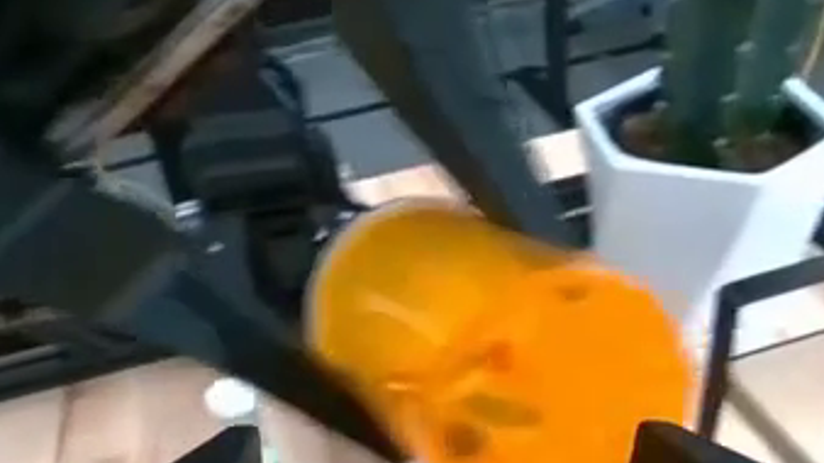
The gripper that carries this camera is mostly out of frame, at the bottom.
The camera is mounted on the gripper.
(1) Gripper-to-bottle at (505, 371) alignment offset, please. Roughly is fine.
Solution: It needs 8 mm right and 4 mm up.
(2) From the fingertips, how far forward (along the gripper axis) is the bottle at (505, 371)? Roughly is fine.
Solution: The bottle at (505, 371) is 19 mm ahead.
